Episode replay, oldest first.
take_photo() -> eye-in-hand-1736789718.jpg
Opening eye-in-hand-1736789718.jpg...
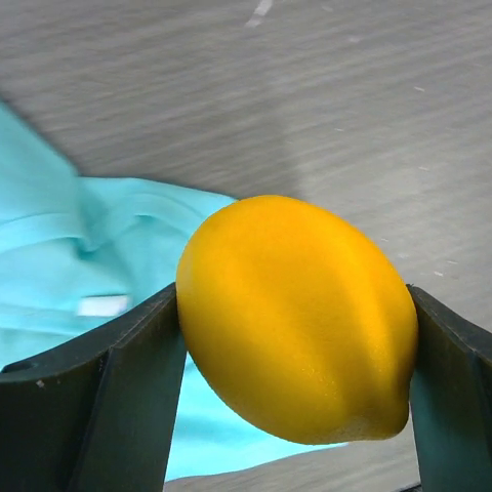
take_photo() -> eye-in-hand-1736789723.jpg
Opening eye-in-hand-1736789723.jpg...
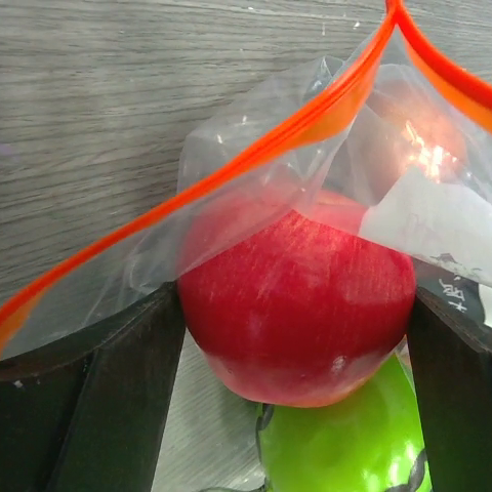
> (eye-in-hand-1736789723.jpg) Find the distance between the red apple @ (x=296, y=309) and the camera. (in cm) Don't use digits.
Eleven centimetres
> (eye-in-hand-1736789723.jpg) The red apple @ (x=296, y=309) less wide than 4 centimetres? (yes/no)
No
